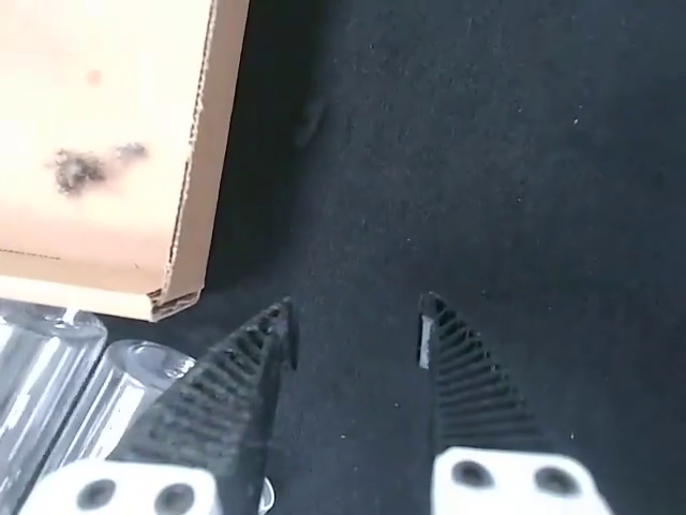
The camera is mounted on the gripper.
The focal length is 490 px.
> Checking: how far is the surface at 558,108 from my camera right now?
Its depth is about 18.6 centimeters.
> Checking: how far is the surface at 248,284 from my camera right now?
Its depth is about 18.6 centimeters.
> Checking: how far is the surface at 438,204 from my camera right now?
Its depth is about 18.6 centimeters.
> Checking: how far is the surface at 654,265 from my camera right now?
Its depth is about 18.6 centimeters.
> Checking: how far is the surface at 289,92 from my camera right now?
Its depth is about 18.6 centimeters.
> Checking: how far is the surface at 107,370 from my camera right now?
Its depth is about 17.8 centimeters.
